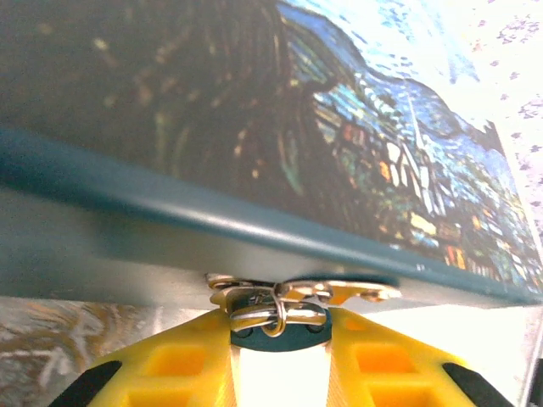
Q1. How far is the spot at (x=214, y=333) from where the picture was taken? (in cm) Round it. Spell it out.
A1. Eight centimetres

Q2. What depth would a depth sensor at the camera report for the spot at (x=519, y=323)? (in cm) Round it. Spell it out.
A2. Thirty-six centimetres

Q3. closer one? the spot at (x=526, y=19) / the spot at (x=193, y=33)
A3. The spot at (x=193, y=33)

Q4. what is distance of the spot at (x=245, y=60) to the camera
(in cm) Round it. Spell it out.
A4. Six centimetres

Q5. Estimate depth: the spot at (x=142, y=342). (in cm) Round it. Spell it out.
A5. Seven centimetres

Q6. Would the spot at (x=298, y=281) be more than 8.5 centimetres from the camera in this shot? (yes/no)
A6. No

